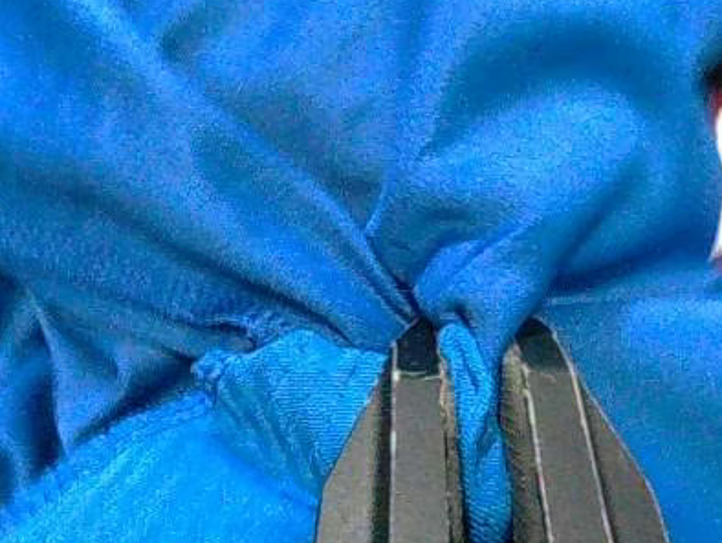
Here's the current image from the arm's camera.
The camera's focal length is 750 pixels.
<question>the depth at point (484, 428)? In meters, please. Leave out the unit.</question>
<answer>0.087</answer>
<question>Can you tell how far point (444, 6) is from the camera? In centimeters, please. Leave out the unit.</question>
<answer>10.0</answer>
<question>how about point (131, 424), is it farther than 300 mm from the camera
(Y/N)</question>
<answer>N</answer>
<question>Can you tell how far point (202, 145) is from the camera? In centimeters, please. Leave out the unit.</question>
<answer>11.0</answer>
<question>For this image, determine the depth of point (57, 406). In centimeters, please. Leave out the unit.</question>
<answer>12.5</answer>
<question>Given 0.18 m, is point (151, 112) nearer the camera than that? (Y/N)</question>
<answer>Y</answer>
